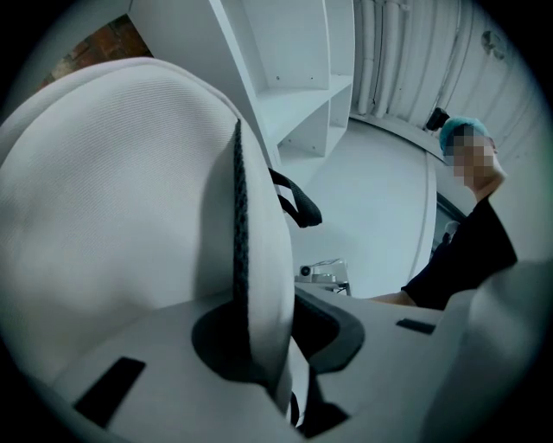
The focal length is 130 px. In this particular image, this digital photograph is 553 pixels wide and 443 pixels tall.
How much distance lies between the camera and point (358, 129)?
1.073 m

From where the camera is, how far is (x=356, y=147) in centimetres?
96.7

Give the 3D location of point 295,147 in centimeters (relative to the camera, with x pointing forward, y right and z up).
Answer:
(59.0, 9.3, 35.9)

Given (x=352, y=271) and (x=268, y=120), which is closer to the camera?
(x=268, y=120)

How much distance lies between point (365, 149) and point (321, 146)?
2.648 ft

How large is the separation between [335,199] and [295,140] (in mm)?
460

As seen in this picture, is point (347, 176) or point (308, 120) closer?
point (308, 120)

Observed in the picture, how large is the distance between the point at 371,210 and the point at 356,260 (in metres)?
0.345

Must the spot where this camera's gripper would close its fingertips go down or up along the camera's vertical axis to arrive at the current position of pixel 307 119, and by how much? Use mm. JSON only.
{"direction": "up", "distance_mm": 443}

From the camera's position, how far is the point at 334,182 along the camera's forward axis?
2.836 feet

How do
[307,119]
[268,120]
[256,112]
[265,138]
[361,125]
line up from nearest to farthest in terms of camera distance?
1. [256,112]
2. [265,138]
3. [268,120]
4. [307,119]
5. [361,125]

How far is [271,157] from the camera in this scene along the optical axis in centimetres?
26.1

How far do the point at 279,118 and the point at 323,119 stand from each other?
0.252m

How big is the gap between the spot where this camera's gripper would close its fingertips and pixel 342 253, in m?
0.680

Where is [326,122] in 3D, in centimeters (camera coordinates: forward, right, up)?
(39.1, 17.8, 35.6)

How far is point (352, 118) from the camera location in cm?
116.4

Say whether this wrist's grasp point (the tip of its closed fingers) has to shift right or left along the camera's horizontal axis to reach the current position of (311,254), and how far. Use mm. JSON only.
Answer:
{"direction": "right", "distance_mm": 186}

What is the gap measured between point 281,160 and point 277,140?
35.0cm

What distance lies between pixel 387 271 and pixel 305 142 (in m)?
0.806

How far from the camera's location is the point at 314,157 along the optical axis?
0.549 metres

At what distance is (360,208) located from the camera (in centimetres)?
75.0

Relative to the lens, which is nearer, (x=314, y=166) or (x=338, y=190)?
(x=314, y=166)

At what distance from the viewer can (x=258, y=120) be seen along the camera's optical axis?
0.184m

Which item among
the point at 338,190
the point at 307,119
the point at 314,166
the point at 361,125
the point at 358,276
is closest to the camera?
the point at 307,119

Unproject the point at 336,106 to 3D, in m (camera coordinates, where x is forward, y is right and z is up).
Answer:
(0.525, 0.315, 0.602)

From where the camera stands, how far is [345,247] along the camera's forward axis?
2.236 feet

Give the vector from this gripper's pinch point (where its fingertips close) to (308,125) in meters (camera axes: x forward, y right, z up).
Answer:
(0.335, 0.115, 0.434)
